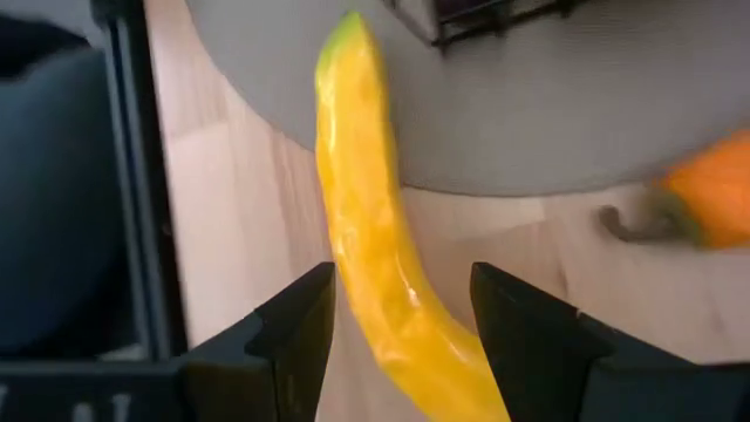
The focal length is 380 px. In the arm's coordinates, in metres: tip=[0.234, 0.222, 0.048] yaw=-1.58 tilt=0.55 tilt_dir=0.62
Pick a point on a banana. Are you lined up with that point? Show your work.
Banana: at (375, 270)
Where the gripper would land: (445, 261)
Gap right in the image ≈ -0.021 m
Gap up in the image ≈ -0.002 m
Image right, in the arm's axes = (cos(yaw), sin(yaw)) = (cos(-1.58), sin(-1.58)) = (-0.009, -1.000)
Image up, in the arm's axes = (-sin(yaw), cos(yaw)) = (1.000, -0.009)
Move = gap right × image right + gap up × image up = -0.021 × (-0.009, -1.000) + (-0.002) × (1.000, -0.009) = (-0.002, 0.021) m
Goal = tip + move = (0.234, 0.222) + (-0.002, 0.021) = (0.232, 0.243) m
Distance to move = √((-0.002)² + 0.021²) = 0.021 m
Lined up (within 0.02 m)? 0.021 ≥ 0.02, so no
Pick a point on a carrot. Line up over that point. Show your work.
Carrot: at (709, 192)
Where the gripper would land: (445, 261)
Gap right in the image ≈ 0.087 m
Gap up in the image ≈ 0.024 m
Image right, in the arm's axes = (cos(yaw), sin(yaw)) = (cos(-1.58), sin(-1.58)) = (-0.009, -1.000)
Image up, in the arm's axes = (-sin(yaw), cos(yaw)) = (1.000, -0.009)
Move = gap right × image right + gap up × image up = 0.087 × (-0.009, -1.000) + 0.024 × (1.000, -0.009) = (0.023, -0.087) m
Goal = tip + move = (0.234, 0.222) + (0.023, -0.087) = (0.257, 0.135) m
Distance to move = √(0.023² + (-0.087)²) = 0.090 m
Lined up before the move (within 0.02 m)? 0.090 ≥ 0.02, so no
